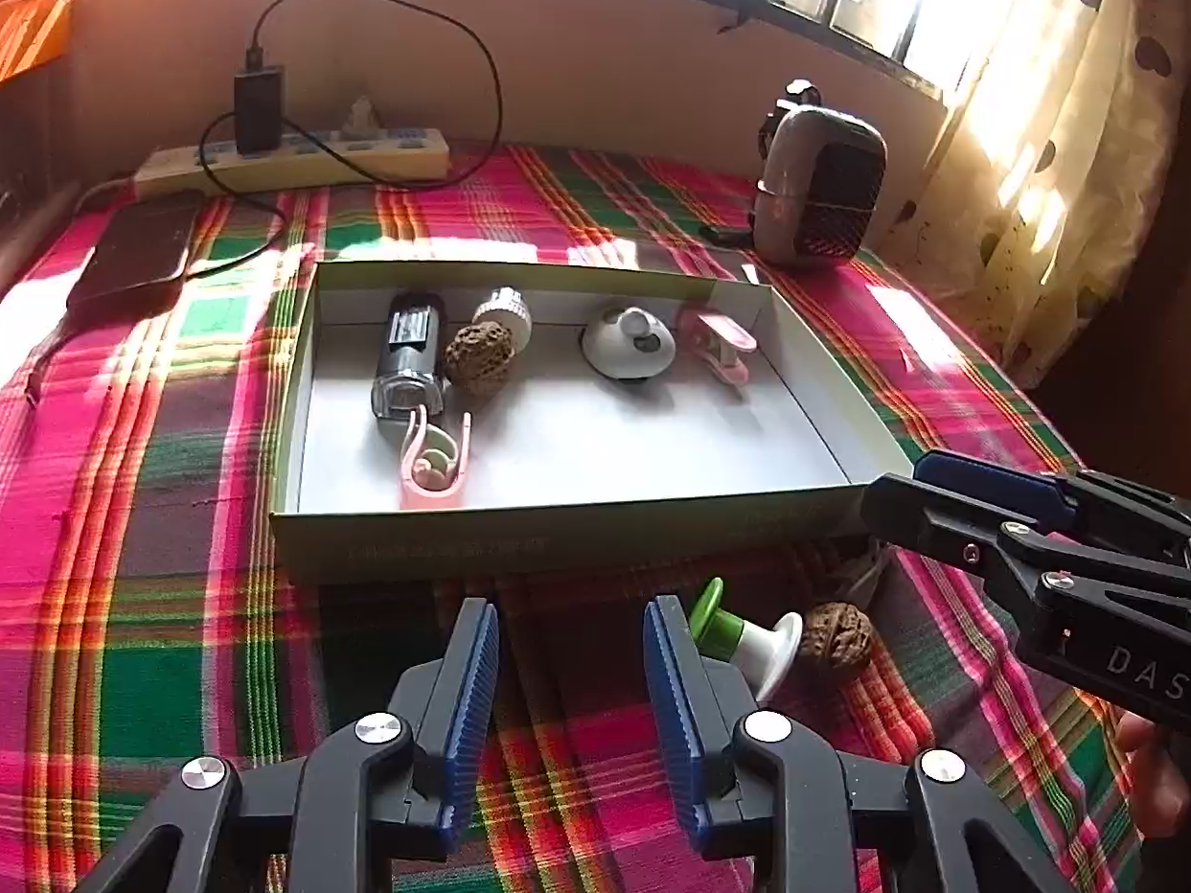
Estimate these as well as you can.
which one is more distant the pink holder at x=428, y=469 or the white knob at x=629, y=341 white knob
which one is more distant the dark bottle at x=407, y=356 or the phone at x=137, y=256 phone
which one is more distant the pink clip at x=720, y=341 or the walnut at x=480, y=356 pink clip
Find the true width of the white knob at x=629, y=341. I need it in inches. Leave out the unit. 1.8
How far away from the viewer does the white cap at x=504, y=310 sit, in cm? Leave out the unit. 25.0
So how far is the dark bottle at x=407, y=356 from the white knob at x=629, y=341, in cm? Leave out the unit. 10.4
